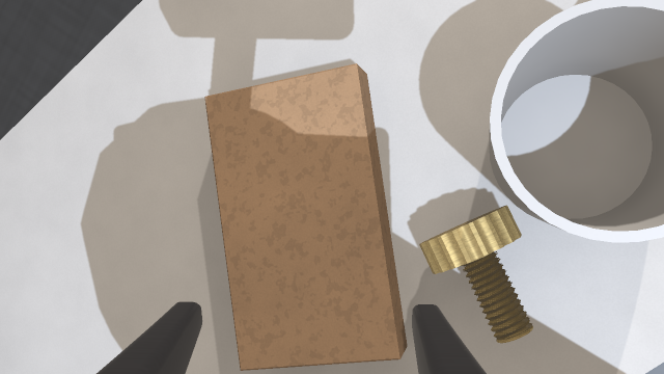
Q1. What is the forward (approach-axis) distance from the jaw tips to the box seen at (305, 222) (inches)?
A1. approx. 4.4 inches

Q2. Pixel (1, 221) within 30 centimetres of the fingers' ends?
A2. yep

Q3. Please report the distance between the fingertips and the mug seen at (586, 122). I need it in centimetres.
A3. approx. 15.9 centimetres

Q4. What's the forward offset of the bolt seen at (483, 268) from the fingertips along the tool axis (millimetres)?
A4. approx. 87 millimetres

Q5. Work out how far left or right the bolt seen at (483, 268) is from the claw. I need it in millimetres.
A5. right 63 millimetres

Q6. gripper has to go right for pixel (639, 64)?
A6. yep

